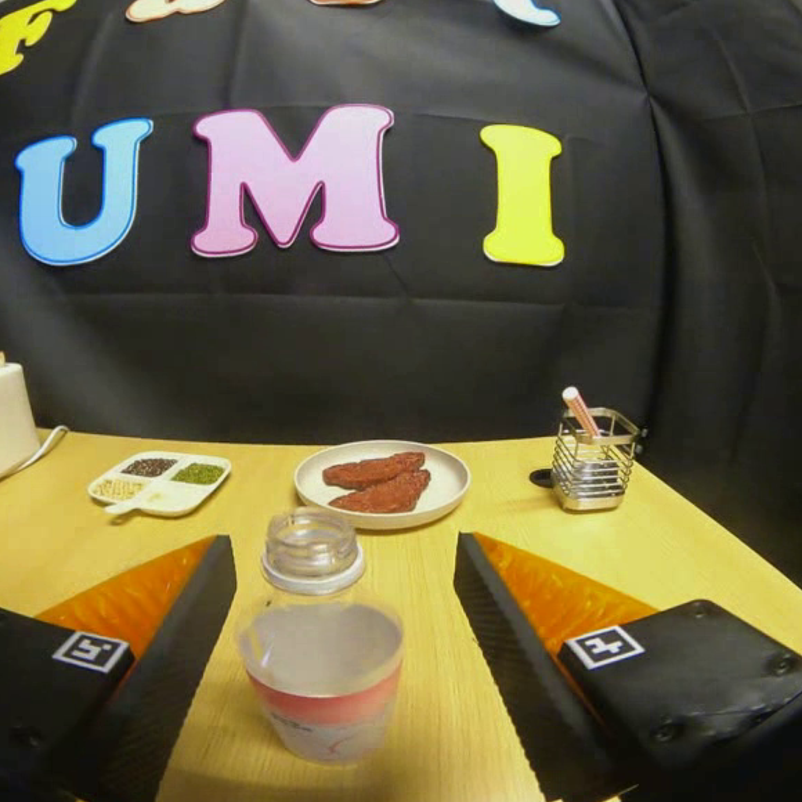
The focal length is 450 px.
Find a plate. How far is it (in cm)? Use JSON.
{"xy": [441, 495], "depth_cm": 46.3}
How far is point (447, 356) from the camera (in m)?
0.738
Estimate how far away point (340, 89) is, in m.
0.665
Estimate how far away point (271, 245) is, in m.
0.709
